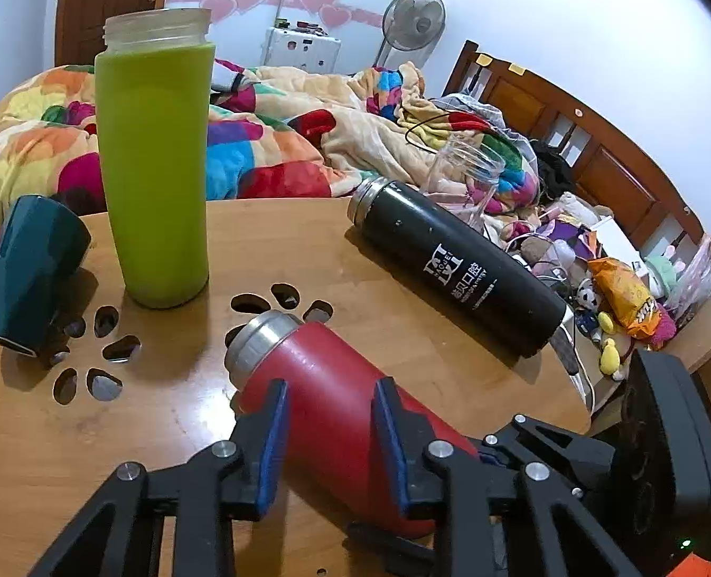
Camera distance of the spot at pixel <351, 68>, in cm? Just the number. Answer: 192.1
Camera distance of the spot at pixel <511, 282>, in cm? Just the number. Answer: 24.4
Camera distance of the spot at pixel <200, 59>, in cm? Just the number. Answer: 10.9
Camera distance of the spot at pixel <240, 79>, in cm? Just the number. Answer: 63.0
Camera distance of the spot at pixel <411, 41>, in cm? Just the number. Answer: 145.3
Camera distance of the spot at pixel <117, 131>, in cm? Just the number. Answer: 10.7
